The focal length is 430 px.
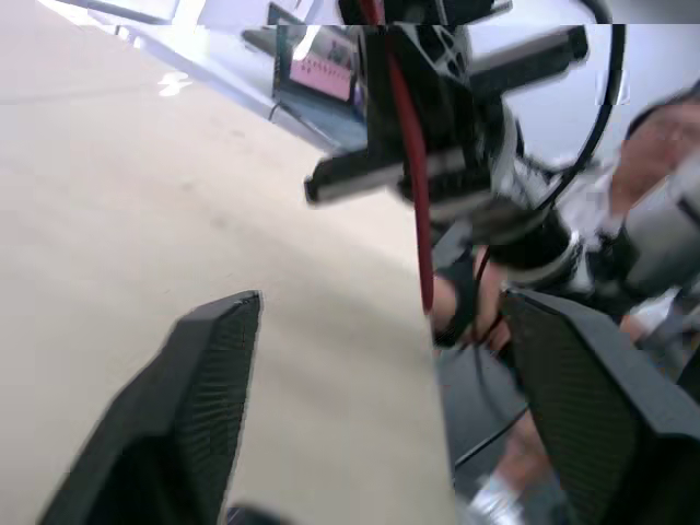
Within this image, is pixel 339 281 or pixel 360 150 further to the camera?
pixel 339 281

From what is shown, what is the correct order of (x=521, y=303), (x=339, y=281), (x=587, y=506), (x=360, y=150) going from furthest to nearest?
1. (x=339, y=281)
2. (x=360, y=150)
3. (x=521, y=303)
4. (x=587, y=506)

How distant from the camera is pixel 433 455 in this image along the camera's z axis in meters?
0.26

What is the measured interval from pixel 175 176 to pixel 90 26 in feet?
1.17

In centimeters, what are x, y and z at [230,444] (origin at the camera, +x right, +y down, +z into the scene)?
(-2.0, 3.2, 7.4)

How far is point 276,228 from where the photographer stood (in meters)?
0.39

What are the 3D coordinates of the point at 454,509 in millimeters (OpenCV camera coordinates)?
(59, 138, 236)

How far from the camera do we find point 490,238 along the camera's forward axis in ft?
1.00

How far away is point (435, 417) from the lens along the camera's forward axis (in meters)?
0.29

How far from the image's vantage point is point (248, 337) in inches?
3.61

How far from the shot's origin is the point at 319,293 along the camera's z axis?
33.9 cm

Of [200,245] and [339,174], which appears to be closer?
[339,174]

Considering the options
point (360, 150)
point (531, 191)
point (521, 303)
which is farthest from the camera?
point (531, 191)

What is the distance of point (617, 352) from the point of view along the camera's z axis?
0.07 m

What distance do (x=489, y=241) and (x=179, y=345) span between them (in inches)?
10.87

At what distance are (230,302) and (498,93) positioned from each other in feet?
0.47

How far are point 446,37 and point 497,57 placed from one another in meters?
0.03

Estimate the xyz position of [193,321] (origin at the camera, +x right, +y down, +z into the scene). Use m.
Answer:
(-0.027, 0.010, 0.073)

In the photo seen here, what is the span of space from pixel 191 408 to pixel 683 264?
0.35 m

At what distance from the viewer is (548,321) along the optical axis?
0.255 ft

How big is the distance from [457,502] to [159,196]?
0.29 m

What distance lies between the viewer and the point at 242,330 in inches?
3.38
